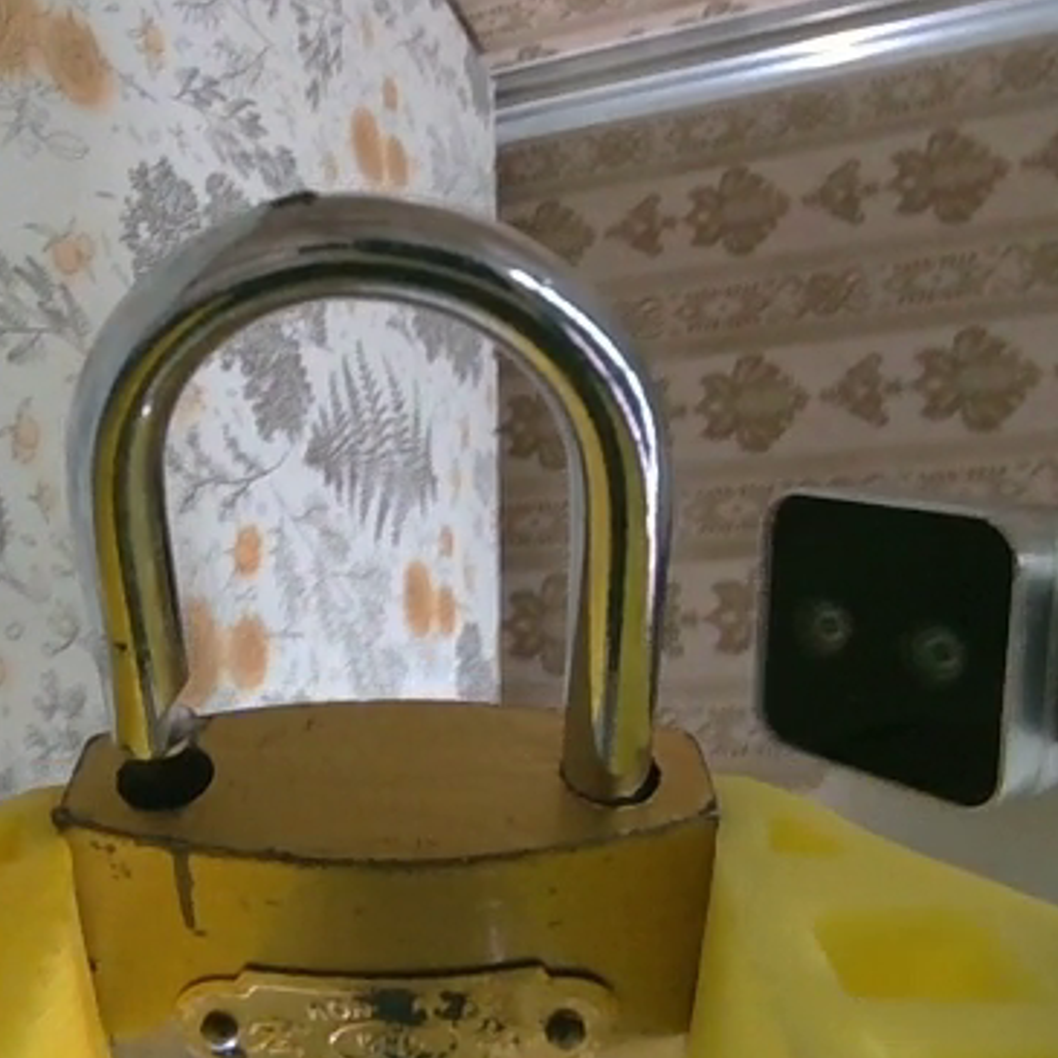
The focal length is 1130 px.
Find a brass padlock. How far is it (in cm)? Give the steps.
Pixel: (363, 920)
Endpoints: (102, 666), (656, 666)
Apparent span = 656 - 102 = 554 px
Actual span: about 3.8 cm
Depth = focal length * actual span / apparent span = 1130 * 3.8 / 554 = 7.8 cm
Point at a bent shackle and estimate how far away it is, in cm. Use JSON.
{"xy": [300, 250], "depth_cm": 7.0}
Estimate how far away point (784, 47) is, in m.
0.79
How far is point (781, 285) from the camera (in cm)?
76.3
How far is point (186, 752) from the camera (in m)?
0.08
